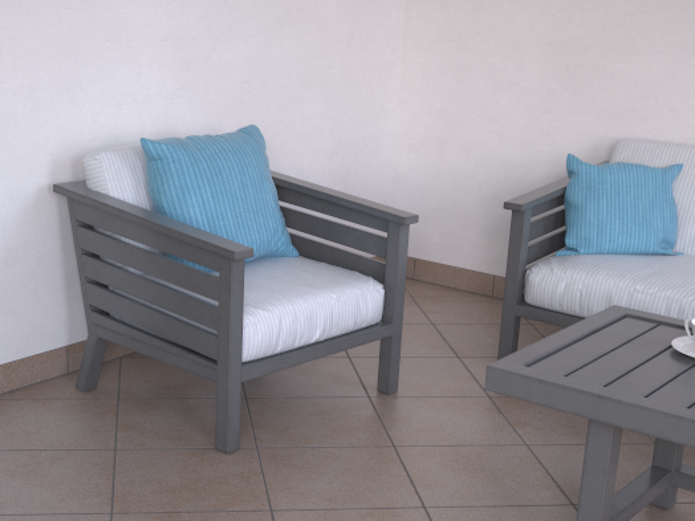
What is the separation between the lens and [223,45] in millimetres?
4176

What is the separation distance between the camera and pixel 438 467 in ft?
10.7

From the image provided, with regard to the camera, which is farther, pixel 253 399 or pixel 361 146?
pixel 361 146

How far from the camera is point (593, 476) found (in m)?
2.68

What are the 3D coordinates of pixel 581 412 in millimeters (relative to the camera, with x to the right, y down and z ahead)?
(509, 333, 2566)

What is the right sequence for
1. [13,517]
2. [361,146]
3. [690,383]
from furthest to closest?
[361,146] → [13,517] → [690,383]

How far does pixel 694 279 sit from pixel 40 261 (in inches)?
82.3

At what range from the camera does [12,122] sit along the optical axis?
137 inches

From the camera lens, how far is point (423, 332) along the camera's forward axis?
14.8ft

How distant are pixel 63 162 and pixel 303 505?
4.56 feet

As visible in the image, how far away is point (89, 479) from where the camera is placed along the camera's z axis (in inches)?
121

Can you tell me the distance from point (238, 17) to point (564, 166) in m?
1.45

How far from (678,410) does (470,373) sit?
5.33 feet

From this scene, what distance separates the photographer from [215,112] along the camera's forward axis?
420 cm

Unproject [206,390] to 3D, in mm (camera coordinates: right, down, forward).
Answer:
(-456, 419, 3761)

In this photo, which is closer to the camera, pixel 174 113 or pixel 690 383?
pixel 690 383

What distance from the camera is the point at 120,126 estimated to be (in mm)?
3839

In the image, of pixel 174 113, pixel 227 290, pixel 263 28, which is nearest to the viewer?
pixel 227 290

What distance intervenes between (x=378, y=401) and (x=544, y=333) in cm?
107

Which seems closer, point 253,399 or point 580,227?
point 253,399

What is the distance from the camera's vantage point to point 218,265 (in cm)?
318

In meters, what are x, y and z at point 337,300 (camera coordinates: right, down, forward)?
(-0.03, 0.12, 3.53)

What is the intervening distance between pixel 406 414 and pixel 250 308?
67 centimetres
